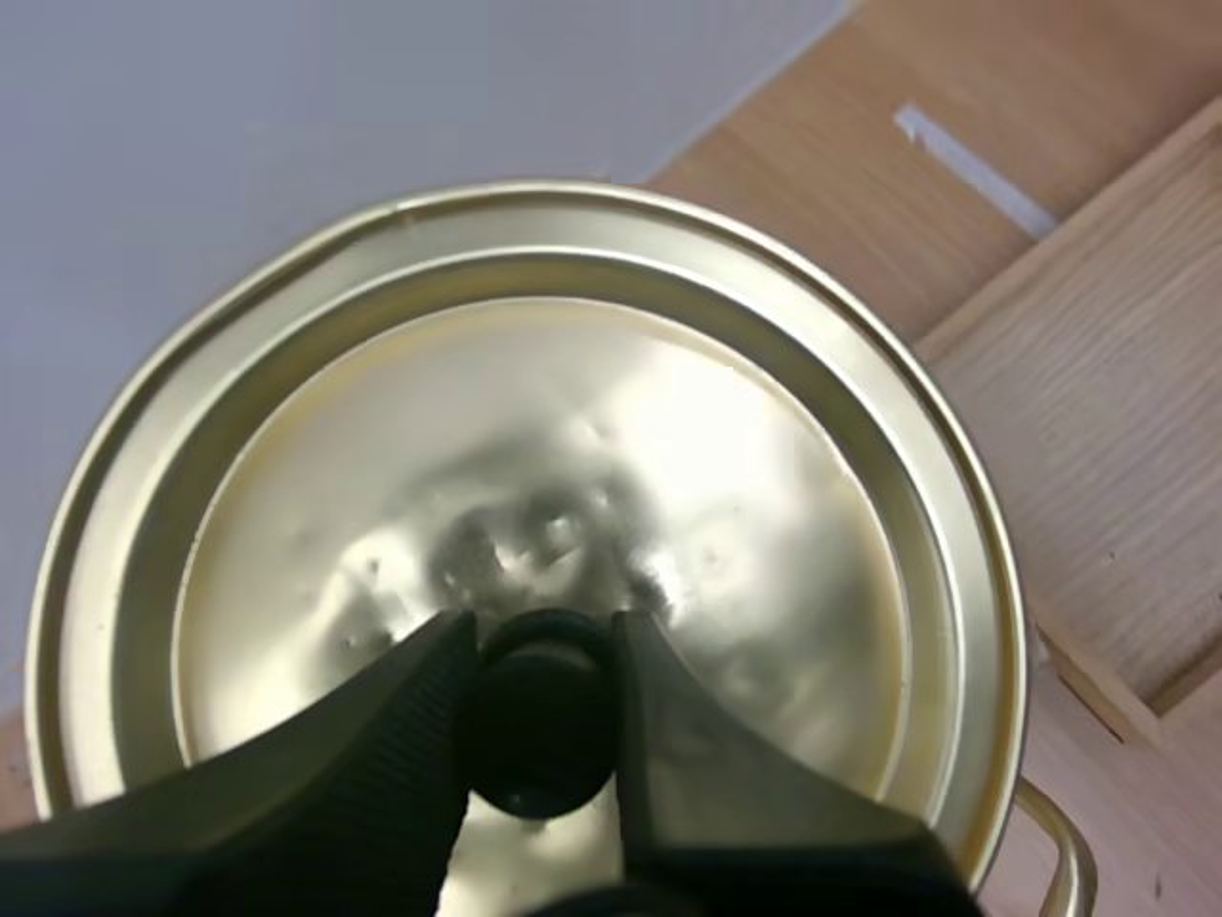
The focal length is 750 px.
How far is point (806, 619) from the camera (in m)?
0.15
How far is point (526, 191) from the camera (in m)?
0.15
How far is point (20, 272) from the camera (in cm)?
39.5
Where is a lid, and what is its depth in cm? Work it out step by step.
Pixel: (506, 400)
Opposite edges: (72, 479), (1009, 552)
Apparent span = √((1009 - 72)² + (552 - 479)²) = 940 px
Physical span ≈ 17.9 cm
Distance = focal length × physical span / apparent span = 750 × 17.9 / 940 = 14.3 cm
